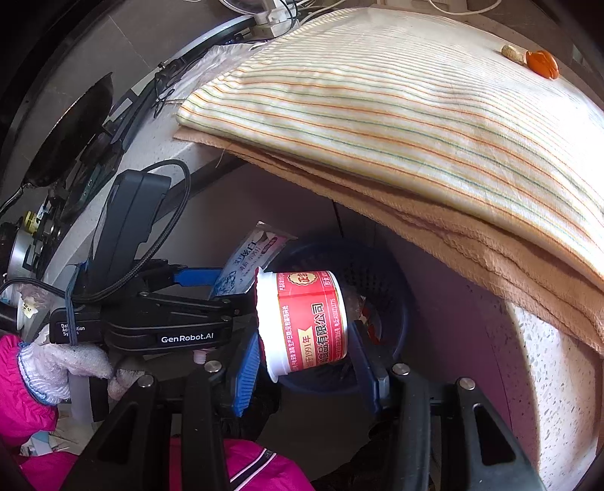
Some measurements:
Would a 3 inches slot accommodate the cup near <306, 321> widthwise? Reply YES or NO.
YES
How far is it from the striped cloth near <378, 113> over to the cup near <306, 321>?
They're about 5.1 inches apart.
